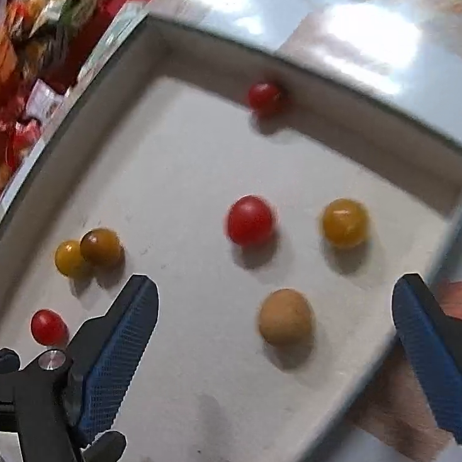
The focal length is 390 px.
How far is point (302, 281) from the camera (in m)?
0.176
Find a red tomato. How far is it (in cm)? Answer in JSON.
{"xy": [250, 218], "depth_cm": 17.2}
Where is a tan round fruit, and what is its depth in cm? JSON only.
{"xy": [284, 315], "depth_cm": 15.2}
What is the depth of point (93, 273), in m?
0.204
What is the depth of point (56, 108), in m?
0.473
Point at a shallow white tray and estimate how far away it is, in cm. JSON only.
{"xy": [158, 145], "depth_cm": 22.3}
